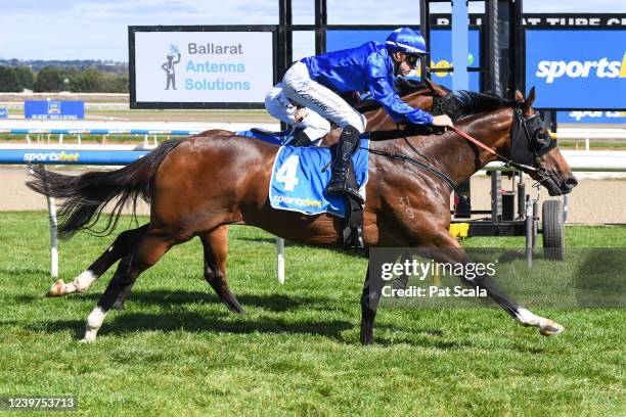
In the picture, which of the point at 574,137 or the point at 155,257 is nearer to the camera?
the point at 155,257

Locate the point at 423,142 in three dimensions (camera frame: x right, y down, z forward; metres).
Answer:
(0.67, -0.40, 12.28)

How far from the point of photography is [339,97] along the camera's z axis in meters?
12.3

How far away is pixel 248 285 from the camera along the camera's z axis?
16531 mm

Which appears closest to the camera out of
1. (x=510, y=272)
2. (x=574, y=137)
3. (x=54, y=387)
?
(x=54, y=387)

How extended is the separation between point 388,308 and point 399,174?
2708 millimetres

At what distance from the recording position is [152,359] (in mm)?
11234

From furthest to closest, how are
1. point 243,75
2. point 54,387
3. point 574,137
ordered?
point 574,137 → point 243,75 → point 54,387

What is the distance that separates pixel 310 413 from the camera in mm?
9227

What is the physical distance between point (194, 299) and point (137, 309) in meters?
0.94

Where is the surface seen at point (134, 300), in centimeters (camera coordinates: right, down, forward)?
(-133, 69, 1505)

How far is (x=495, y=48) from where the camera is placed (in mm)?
16172

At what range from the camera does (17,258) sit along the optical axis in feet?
62.4

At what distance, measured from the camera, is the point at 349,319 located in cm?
1393

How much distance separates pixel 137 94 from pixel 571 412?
12290 millimetres

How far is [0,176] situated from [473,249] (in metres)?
19.3

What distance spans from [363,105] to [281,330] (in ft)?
5.10

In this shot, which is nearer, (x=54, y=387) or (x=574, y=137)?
(x=54, y=387)

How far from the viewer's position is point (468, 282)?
11773mm

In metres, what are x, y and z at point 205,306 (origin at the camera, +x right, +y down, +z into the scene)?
(-0.79, 0.72, 14.84)

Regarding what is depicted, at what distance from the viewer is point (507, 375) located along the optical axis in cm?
1058

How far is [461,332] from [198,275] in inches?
196

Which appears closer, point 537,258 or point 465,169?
point 465,169
